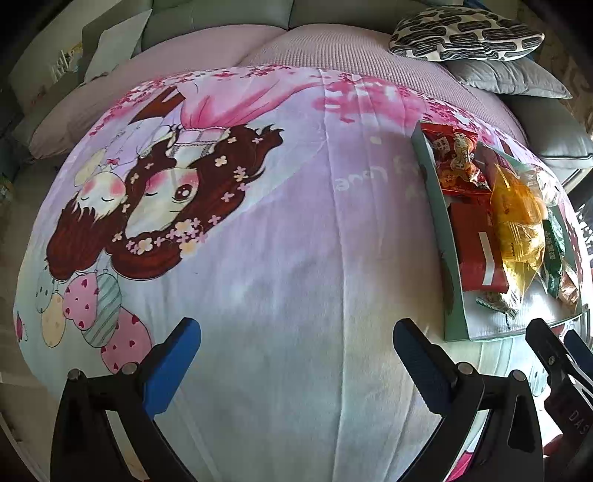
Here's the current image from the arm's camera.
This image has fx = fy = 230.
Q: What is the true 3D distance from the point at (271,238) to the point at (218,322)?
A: It's about 3.0 inches.
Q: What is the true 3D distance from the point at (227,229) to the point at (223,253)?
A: It's about 0.8 inches.
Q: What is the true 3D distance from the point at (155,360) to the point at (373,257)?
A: It's about 6.2 inches.
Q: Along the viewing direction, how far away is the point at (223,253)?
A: Roughly 6.8 inches.
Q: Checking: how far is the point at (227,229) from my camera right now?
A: Roughly 7.1 inches.
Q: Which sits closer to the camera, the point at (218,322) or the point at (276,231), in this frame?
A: Going with the point at (218,322).
